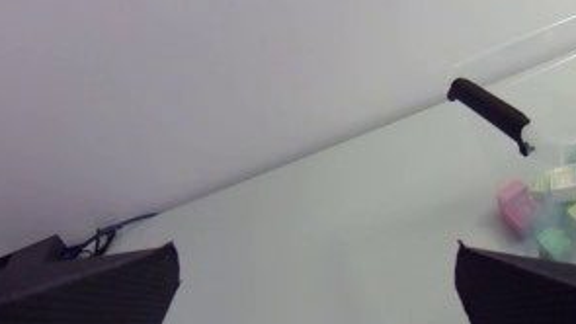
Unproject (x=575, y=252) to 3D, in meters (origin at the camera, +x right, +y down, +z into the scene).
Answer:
(0.238, 0.079, 0.309)

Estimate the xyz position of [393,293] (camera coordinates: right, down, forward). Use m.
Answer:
(0.106, 0.135, 0.428)

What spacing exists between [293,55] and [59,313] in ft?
2.103

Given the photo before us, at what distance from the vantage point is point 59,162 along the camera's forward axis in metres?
0.720

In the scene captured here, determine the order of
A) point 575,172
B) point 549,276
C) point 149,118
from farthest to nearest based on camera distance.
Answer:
point 149,118 → point 575,172 → point 549,276

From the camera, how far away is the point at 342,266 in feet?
1.617

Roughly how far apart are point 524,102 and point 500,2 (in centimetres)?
33.7

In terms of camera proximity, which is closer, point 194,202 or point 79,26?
point 79,26

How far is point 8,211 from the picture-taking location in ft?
2.481

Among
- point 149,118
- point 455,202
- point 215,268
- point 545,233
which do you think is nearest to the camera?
point 545,233

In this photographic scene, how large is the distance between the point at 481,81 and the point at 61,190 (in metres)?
0.711

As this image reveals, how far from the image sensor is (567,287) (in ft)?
0.193

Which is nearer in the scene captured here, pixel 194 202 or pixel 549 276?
pixel 549 276

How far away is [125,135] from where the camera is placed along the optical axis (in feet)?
2.322

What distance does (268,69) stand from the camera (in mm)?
680

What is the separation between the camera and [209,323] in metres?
0.496

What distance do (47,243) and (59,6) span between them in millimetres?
420

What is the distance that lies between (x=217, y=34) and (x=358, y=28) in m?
0.217

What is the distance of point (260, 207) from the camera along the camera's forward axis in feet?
2.188

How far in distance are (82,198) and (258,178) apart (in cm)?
33.2

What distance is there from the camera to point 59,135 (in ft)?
2.284

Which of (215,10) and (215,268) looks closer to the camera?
(215,268)

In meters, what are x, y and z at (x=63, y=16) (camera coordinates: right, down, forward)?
(-0.357, -0.223, 0.607)
